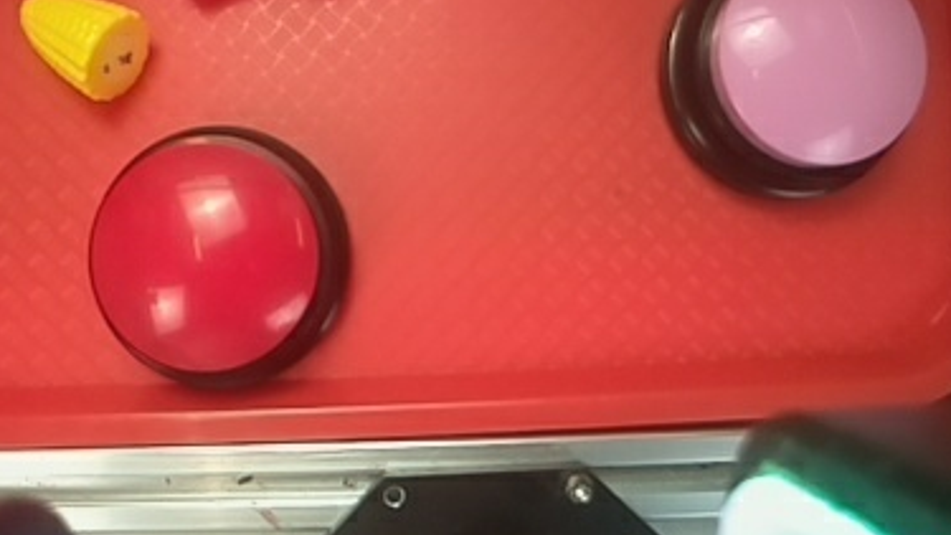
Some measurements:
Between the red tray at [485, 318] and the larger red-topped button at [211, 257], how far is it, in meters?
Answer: 0.095 m
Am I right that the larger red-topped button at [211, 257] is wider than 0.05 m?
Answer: yes
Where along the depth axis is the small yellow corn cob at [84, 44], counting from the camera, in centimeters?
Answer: 26.1 cm
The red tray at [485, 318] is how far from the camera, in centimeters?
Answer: 29.0 cm
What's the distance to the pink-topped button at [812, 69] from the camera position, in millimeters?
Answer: 264 mm
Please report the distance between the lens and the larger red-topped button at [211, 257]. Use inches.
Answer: 10.1 in
